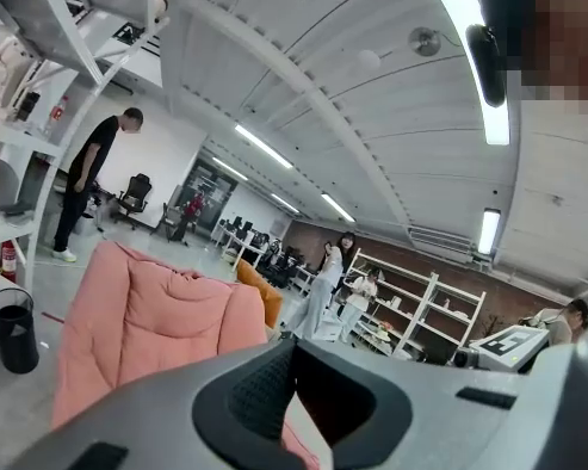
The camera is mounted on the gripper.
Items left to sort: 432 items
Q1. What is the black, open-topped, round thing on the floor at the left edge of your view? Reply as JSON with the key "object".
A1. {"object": "trash bin"}

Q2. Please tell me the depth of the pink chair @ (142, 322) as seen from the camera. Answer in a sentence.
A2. The distance from the camera to the pink chair @ (142, 322) comes out to 0.42 meters.

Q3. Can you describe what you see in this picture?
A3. A tilted wide-angle view of a large office or workshop with several people standing around, shelves along the walls, office chairs and long ceiling lights, and part of a gripper in the foreground.

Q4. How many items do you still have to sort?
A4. 432 items

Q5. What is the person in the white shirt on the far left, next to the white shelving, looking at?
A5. That person's shirt is black, not white.

